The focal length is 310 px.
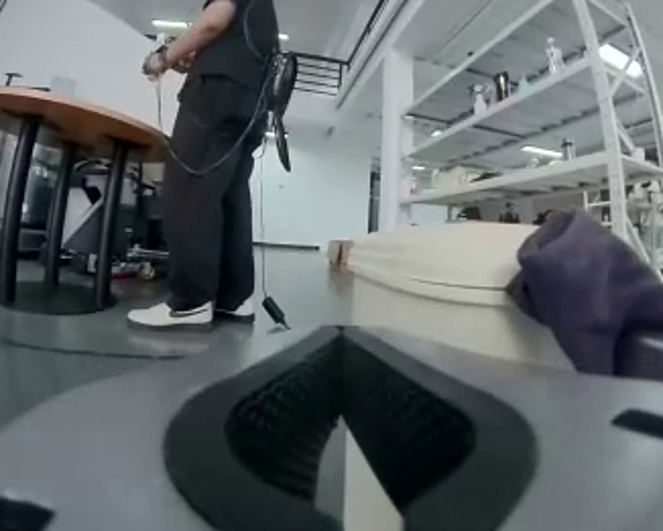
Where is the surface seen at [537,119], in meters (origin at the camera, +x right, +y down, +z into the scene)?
(1.303, -0.836, 1.530)

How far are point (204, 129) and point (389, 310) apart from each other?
3.389ft

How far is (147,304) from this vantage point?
137.3 centimetres

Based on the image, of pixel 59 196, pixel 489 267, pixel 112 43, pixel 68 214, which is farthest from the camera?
pixel 112 43

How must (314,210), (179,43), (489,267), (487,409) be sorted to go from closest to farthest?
(487,409) → (489,267) → (179,43) → (314,210)

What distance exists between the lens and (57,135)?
3.413 ft

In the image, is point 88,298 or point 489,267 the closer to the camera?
point 489,267

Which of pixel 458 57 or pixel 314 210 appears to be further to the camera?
pixel 314 210

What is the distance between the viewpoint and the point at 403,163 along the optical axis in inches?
106.07

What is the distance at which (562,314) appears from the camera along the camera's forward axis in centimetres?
14.6

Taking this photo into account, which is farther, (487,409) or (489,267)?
(489,267)

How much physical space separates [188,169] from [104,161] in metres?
1.230

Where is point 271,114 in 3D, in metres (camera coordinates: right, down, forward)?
(-0.267, -0.640, 1.199)

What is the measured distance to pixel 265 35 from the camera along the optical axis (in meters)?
0.988

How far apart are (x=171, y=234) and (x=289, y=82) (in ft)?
2.537

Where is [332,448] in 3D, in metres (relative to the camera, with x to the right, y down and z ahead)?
(0.001, 0.353, 0.581)

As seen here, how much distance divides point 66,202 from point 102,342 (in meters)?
0.941

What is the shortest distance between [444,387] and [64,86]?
426.7cm

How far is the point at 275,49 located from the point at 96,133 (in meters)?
0.844

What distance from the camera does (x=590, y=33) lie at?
79.4 cm

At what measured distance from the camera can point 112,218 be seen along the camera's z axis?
1.191 meters

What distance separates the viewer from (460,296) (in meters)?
0.188

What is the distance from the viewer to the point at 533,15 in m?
1.037
